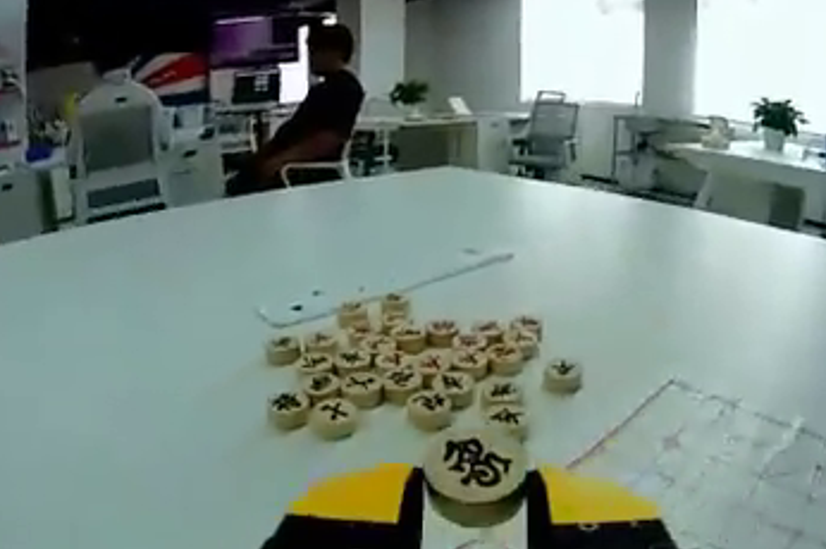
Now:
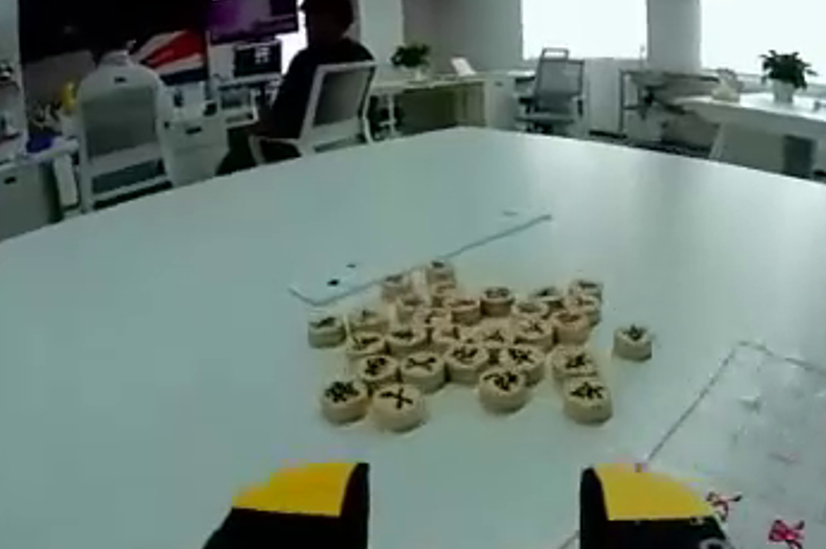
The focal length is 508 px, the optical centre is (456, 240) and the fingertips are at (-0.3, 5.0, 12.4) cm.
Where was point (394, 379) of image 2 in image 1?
[334, 395]
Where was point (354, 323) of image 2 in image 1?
[308, 344]
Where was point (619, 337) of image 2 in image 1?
[548, 371]
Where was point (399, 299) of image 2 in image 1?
[352, 326]
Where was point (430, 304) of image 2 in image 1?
[379, 332]
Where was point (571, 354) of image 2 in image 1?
[499, 383]
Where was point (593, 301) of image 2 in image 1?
[531, 337]
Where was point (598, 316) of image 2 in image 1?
[534, 351]
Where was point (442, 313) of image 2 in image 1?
[388, 341]
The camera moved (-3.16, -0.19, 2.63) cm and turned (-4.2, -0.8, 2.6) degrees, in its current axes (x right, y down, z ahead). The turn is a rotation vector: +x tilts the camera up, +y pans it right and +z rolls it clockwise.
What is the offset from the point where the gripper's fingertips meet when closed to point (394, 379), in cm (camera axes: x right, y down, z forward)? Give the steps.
Match in image 1: (334, 395)
Lens distortion: too large to triangulate
Depth: about 27.8 cm
Right of the camera: about -3.5 cm
Down from the camera: about 7.9 cm
Offset = (right, down, depth) - fingertips = (-3.5, 7.9, 27.8) - (-0.3, 5.0, 12.4) = (-3.2, 2.9, 15.4) cm
Between the fingers? no
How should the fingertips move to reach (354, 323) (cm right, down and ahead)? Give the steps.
Match in image 1: (308, 344)
Lens distortion: too large to triangulate
Depth: about 33.3 cm
Right of the camera: about -6.9 cm
Down from the camera: about 5.6 cm
Offset = (right, down, depth) - fingertips = (-6.9, 5.6, 33.3) - (-0.3, 5.0, 12.4) = (-6.6, 0.6, 20.9) cm
Between the fingers? no
